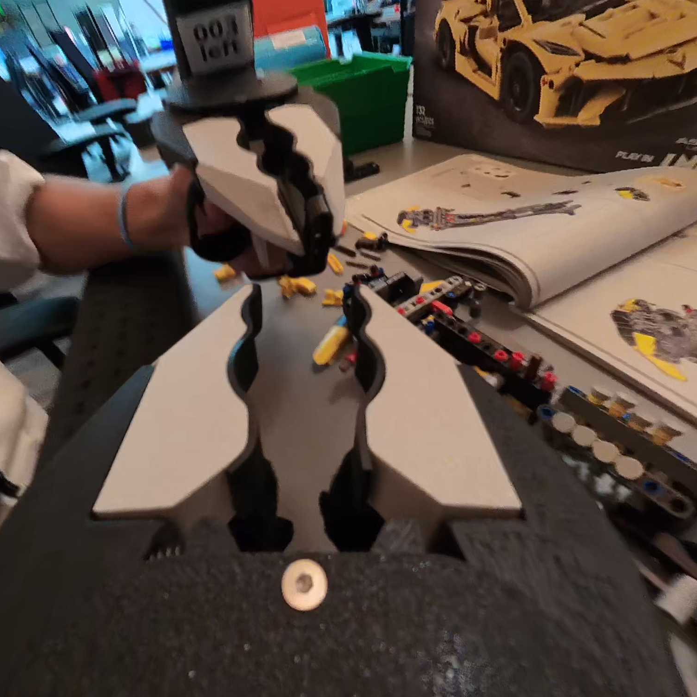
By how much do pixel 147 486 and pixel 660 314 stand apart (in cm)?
29.7

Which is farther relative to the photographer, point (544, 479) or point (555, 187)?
point (555, 187)

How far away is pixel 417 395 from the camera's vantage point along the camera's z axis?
8.8 centimetres

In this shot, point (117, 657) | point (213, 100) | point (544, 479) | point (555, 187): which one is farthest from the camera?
point (555, 187)

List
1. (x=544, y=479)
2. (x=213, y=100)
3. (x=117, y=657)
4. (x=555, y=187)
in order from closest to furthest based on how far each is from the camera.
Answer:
(x=117, y=657) < (x=544, y=479) < (x=213, y=100) < (x=555, y=187)

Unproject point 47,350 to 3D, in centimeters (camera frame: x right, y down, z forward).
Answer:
(-58.2, 0.1, 66.4)

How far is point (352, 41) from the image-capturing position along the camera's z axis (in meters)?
3.820

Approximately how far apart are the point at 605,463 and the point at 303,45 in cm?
133.2

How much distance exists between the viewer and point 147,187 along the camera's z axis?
29.3cm

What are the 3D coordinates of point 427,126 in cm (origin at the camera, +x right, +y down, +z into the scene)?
(11.0, -32.3, 53.5)

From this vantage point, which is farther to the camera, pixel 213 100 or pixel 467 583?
pixel 213 100

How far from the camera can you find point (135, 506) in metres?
0.061

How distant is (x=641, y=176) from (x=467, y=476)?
1.200ft

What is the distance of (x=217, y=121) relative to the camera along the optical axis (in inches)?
6.52

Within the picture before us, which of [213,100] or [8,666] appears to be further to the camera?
[213,100]

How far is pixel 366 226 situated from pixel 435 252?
0.318 ft

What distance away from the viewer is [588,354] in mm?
239

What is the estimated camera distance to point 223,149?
0.148 metres

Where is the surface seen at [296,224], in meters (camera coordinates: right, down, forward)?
(-0.019, -0.044, 0.126)

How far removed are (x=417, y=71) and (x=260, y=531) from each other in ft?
1.917

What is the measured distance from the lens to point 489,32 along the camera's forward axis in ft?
1.351

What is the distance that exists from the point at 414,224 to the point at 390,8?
3.531m

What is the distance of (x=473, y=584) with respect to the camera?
0.054 metres
